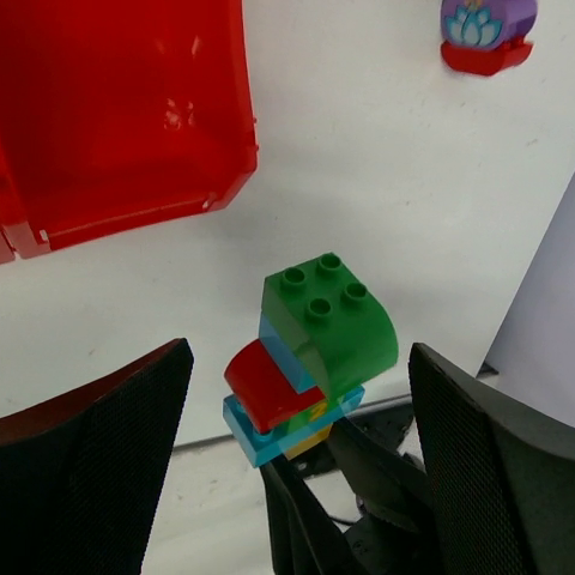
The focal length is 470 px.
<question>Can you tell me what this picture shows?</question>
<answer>A black gripper is at a small stack of colorful toy bricks over a white surface, with a red plastic container and another small stack of bricks nearby.</answer>
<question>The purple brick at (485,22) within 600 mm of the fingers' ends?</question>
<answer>yes</answer>
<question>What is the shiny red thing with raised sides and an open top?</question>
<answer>It is a red plastic bin or tray.</answer>
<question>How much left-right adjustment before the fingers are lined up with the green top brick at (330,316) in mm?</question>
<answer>right 11</answer>
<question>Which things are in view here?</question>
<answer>Toy bricks, a red plastic container, a white surface and a black gripper.</answer>
